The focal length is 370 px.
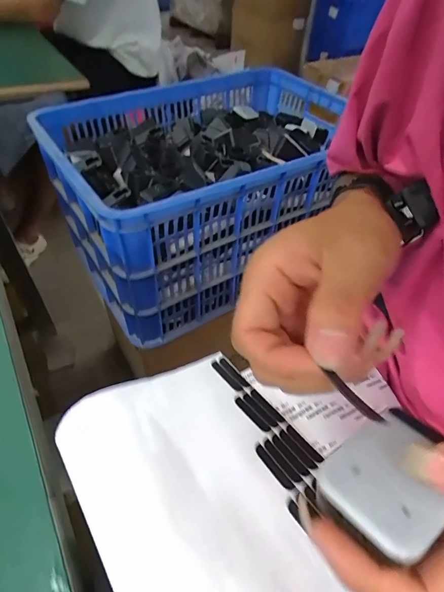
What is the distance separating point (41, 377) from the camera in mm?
1061

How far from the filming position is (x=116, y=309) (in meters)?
0.743

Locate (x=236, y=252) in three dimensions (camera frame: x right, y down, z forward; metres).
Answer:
(0.026, -0.078, 0.659)

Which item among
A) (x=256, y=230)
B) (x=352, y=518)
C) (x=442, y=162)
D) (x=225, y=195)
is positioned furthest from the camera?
(x=256, y=230)

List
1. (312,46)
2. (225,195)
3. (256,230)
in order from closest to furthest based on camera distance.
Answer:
(225,195), (256,230), (312,46)

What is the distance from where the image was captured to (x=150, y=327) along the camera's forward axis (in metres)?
0.662

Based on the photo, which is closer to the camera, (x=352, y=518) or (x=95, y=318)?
(x=352, y=518)

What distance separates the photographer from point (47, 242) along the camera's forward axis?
1405 millimetres

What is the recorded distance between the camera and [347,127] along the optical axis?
0.333 metres

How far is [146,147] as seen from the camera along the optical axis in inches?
27.29

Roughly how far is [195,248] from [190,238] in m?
0.021

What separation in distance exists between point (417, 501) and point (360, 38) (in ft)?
9.255

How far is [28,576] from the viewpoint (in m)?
0.564

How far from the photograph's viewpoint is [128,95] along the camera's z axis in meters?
0.762

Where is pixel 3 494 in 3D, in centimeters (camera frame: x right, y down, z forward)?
(-35.4, 32.2, 59.8)

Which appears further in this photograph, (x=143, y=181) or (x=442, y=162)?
(x=143, y=181)

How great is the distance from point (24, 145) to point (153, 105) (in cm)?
28.2

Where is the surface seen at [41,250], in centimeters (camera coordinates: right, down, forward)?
(-67.1, -17.1, 137.4)

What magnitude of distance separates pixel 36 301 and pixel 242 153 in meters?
0.776

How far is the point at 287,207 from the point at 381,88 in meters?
0.386

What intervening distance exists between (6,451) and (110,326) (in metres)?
0.591

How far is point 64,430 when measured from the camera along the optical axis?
0.778 feet

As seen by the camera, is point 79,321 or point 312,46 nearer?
point 79,321
